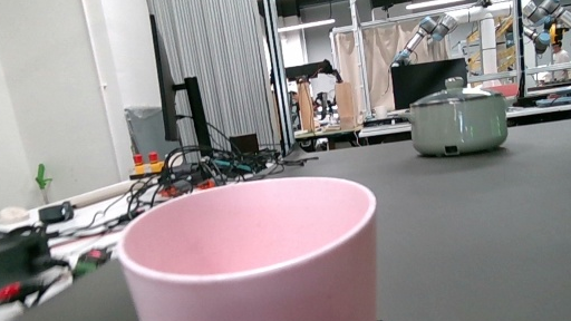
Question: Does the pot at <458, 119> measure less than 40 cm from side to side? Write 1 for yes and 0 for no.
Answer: 1

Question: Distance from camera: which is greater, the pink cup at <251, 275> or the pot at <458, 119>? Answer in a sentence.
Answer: The pot is deeper.

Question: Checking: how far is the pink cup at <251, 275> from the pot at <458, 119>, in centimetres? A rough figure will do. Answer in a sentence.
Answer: The distance is about 106 cm.

